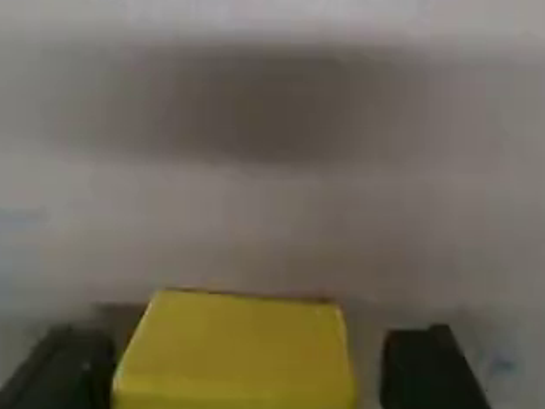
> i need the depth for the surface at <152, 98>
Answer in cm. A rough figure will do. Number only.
17
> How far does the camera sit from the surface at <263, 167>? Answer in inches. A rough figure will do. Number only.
7
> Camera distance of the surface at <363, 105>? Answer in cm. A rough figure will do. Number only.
17
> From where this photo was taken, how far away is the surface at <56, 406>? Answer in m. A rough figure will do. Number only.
0.12
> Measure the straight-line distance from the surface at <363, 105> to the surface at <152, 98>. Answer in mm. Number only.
53
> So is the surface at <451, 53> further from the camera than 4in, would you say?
yes
